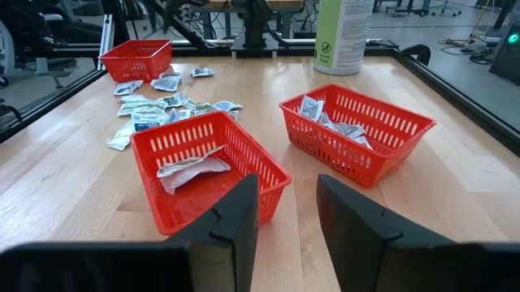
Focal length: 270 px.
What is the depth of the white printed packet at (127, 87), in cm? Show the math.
Physical span ~ 5.0 cm
Opposite edges: (115, 90), (141, 85)
Span in pixels = sqrt((141 - 115)**2 + (90 - 85)**2) = 26 px
Distance from the camera = focal length * physical span / span in pixels = 270 * 5.0 / 26 = 51.9 cm
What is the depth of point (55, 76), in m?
1.721
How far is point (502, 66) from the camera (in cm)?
221.7
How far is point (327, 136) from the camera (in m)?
0.301
